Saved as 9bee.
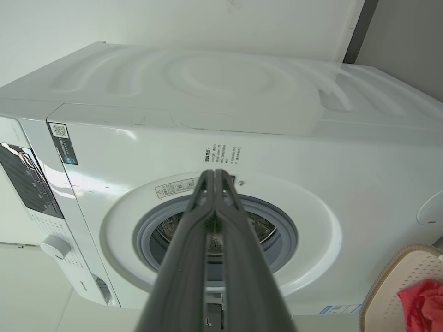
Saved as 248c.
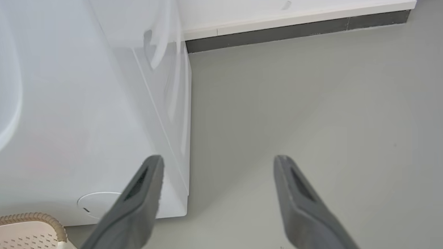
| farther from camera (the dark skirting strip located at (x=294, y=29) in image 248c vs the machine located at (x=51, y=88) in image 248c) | the dark skirting strip |
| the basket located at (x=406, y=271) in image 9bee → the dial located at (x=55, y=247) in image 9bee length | 699 mm |
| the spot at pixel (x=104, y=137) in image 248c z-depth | 334 mm |
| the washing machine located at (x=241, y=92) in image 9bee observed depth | 416 mm |
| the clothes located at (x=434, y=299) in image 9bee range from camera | 414 mm |
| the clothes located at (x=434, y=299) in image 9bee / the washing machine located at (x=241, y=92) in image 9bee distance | 526 mm |
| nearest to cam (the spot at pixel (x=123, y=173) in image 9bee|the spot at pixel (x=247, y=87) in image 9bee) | the spot at pixel (x=123, y=173) in image 9bee |
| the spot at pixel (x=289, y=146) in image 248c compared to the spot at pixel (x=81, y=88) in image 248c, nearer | the spot at pixel (x=81, y=88) in image 248c |
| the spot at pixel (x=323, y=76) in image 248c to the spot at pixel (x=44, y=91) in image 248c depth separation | 494 mm |
